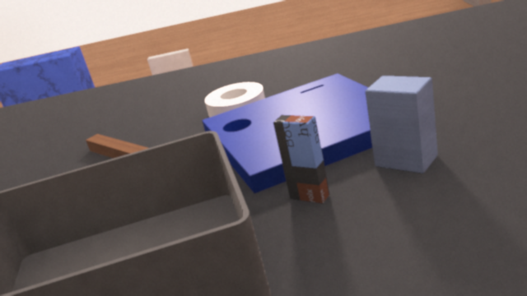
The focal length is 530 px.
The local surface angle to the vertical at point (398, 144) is 0°.
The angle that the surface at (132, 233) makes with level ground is 0°.
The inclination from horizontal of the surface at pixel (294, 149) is 90°.
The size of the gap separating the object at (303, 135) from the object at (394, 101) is 2.0 inches.
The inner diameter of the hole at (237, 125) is 1.1 inches.
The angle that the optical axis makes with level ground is 26°.
